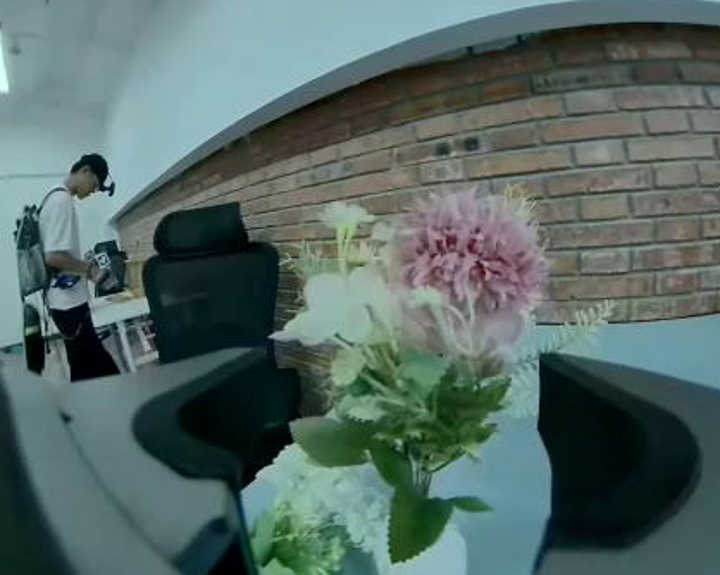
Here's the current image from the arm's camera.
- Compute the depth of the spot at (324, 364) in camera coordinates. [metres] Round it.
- 0.99 metres
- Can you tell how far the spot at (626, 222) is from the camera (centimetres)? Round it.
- 37 centimetres
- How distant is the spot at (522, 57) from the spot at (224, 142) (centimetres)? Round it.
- 108 centimetres
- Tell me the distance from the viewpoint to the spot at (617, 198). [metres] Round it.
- 0.37 metres
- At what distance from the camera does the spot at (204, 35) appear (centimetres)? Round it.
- 78 centimetres
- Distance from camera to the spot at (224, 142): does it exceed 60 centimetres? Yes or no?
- Yes
